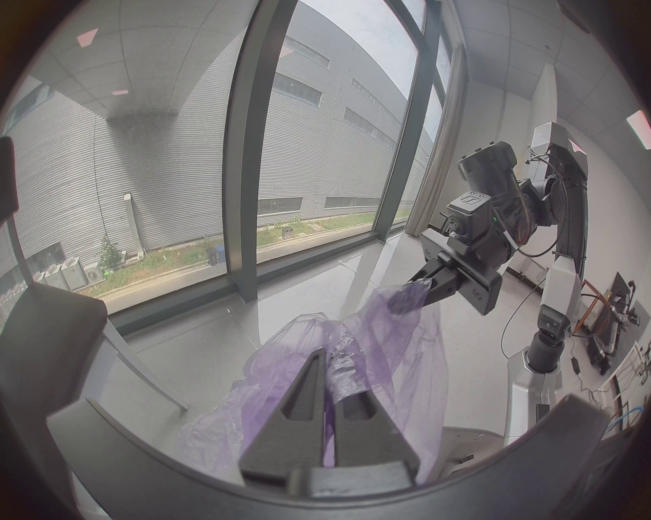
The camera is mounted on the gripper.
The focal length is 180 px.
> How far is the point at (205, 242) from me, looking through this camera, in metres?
About 0.641 metres.
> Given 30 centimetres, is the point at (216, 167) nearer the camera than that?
no
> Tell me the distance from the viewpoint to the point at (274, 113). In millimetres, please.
Close to 565 millimetres.
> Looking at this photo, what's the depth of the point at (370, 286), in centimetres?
It's about 106.7 centimetres away.
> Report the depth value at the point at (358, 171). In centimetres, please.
I'd estimate 114.5 centimetres.
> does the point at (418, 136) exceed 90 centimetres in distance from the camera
yes
